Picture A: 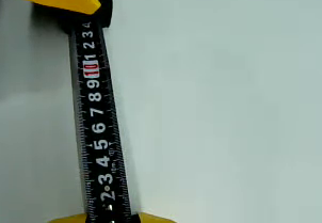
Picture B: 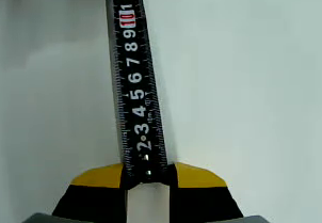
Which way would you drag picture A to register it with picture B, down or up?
Up
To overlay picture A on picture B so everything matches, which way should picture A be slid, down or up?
Up
